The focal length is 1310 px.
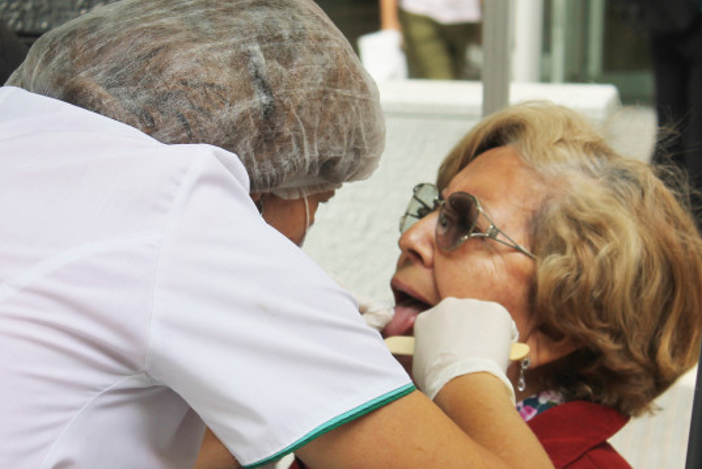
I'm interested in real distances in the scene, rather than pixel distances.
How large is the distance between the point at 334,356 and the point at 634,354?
0.69 meters

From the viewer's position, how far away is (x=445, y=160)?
81.0 inches

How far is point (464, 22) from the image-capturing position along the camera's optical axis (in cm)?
568

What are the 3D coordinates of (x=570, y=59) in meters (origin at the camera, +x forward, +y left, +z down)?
(5.40, -0.89, -0.71)

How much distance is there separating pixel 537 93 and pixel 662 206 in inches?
81.2

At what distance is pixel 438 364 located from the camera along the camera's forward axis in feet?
4.97

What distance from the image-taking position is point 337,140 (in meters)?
1.45

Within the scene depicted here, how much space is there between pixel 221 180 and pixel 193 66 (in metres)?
0.16

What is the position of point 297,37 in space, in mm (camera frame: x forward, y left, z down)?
(1395, 56, -209)

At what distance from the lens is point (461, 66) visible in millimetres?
5562

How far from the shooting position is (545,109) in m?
1.95

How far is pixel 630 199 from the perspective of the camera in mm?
1825

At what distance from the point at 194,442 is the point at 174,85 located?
0.39 meters

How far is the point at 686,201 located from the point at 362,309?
508mm

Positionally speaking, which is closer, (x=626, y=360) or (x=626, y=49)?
(x=626, y=360)

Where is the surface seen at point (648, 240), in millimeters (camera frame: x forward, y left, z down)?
(1794, -403, 8)

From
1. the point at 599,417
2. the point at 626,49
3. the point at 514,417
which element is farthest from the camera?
the point at 626,49

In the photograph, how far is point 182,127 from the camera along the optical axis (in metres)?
1.34

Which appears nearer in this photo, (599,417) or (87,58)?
(87,58)

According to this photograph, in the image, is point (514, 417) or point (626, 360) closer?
point (514, 417)

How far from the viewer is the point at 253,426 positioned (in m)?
1.21

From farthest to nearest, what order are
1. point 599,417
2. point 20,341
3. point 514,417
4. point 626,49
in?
1. point 626,49
2. point 599,417
3. point 514,417
4. point 20,341

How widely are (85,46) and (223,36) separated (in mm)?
147
